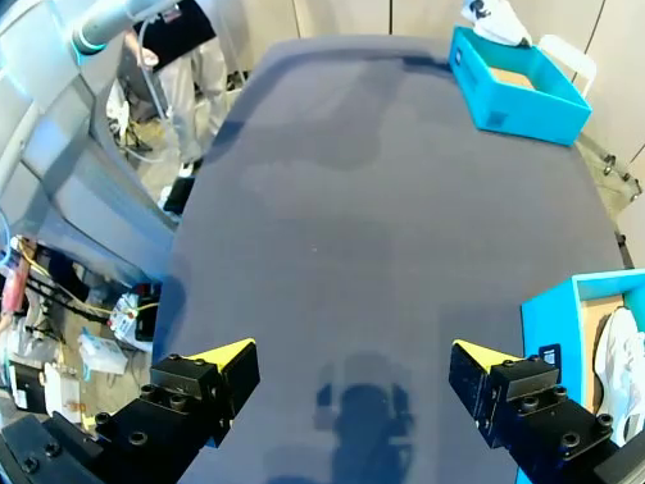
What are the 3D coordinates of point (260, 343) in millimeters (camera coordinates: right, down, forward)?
(-98, 156, 390)

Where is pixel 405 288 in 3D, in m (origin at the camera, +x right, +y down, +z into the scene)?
(0.125, 0.071, 0.390)

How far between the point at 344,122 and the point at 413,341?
1.561 ft

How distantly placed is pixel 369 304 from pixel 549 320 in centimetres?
26.8

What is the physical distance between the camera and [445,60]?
665mm

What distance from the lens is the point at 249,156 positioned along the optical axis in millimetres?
566

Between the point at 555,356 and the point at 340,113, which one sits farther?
the point at 340,113

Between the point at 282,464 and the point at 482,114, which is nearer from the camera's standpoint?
the point at 282,464

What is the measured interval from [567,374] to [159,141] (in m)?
2.78

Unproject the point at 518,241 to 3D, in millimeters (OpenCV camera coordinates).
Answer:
(345, -3, 387)

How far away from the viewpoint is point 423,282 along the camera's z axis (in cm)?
39.0

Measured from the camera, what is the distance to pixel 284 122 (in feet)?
1.97

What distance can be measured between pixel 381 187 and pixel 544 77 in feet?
2.27

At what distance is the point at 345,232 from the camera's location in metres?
0.45

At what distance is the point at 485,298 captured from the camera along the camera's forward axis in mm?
359

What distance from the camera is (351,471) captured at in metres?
0.28

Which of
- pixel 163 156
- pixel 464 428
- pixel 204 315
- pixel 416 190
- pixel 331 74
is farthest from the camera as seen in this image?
pixel 163 156

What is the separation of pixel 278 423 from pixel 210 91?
1664mm

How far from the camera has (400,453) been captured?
28.4 cm

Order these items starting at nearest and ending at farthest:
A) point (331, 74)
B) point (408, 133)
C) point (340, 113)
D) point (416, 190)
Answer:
point (416, 190) < point (408, 133) < point (340, 113) < point (331, 74)

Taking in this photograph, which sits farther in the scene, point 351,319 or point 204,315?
point 204,315

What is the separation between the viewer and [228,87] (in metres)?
2.13

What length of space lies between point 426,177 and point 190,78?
142.7cm
